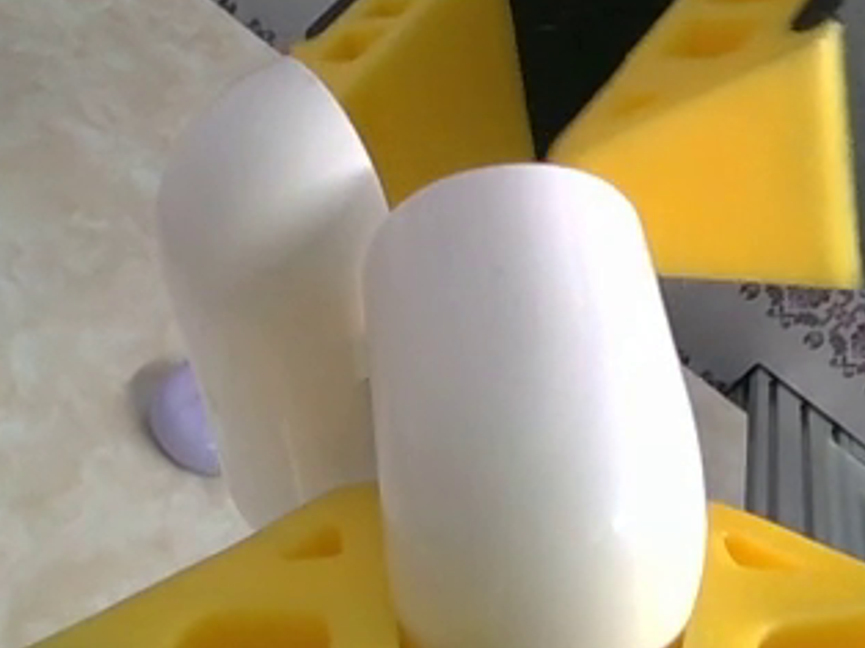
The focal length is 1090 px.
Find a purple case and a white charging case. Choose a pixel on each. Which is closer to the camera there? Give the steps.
Purple case: at (177, 420), depth ≈ 41.7 cm
White charging case: at (508, 437), depth ≈ 6.2 cm
Compare the depths: 6.2 < 41.7
Closer: white charging case
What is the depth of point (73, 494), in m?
0.385
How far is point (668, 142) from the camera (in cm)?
12.7
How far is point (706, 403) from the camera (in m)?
0.706
